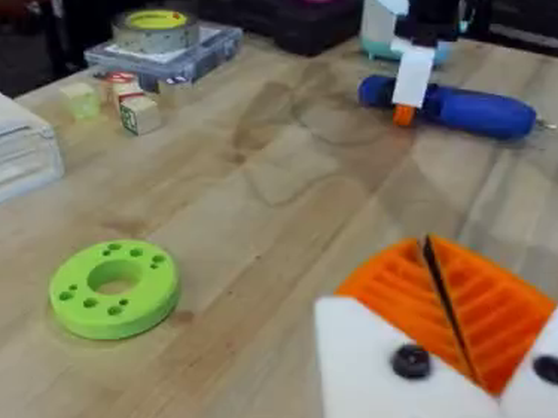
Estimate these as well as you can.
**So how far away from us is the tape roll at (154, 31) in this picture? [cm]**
About 68.7 cm from the camera.

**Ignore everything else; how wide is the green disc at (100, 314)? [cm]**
It measures about 8.5 cm.

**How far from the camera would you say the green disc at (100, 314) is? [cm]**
Depth: 35.9 cm.

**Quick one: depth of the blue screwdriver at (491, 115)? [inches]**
Looks like 23.9 in.

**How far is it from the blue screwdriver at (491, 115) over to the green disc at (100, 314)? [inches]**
The distance is about 18.4 in.

